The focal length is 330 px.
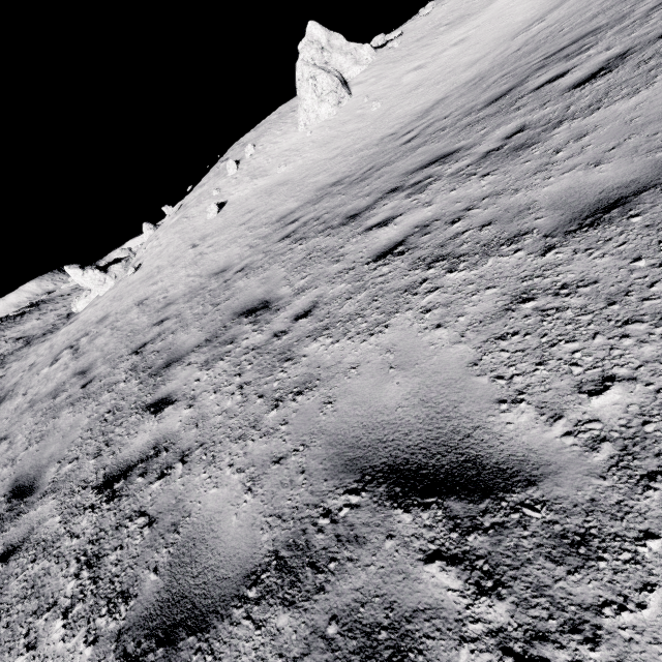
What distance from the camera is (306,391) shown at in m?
2.99

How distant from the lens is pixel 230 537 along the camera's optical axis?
2.19 metres

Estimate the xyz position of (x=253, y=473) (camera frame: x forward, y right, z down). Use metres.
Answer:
(2.54, -0.59, 1.09)

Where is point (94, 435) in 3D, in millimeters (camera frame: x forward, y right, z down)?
(4781, -3414, 1517)

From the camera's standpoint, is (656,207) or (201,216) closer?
(656,207)

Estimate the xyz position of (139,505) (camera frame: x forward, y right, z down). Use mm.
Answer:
(3018, -1749, 1589)

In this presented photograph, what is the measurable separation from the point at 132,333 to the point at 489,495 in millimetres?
9117

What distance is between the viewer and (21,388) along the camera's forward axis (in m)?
10.6

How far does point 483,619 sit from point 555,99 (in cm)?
655

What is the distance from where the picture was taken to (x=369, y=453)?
82.9 inches

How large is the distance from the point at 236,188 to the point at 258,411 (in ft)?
48.4

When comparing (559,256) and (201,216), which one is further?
(201,216)

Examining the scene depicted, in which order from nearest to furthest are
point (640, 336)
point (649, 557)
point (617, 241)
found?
point (649, 557) < point (640, 336) < point (617, 241)

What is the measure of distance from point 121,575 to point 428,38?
20.2m

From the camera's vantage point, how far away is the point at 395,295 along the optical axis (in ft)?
11.0

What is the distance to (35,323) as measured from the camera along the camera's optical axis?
3203 cm

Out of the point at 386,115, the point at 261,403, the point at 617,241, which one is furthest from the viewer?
the point at 386,115

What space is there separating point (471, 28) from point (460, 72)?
4308 mm

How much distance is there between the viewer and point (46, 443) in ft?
18.3

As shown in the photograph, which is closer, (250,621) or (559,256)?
(250,621)

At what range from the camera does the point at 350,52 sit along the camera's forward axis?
17234 millimetres

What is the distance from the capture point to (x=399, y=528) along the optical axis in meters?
1.67

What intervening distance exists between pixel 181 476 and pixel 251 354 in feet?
5.31
